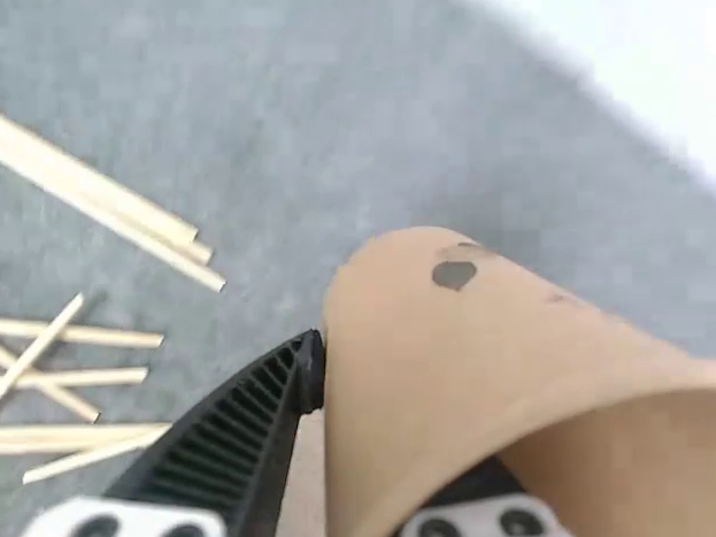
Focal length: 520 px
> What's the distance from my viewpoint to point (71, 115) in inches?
12.5 inches
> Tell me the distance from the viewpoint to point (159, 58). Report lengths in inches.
13.3 inches
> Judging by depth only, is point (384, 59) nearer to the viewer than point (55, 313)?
no
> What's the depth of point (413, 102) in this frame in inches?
15.1 inches
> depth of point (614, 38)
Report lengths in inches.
15.4 inches
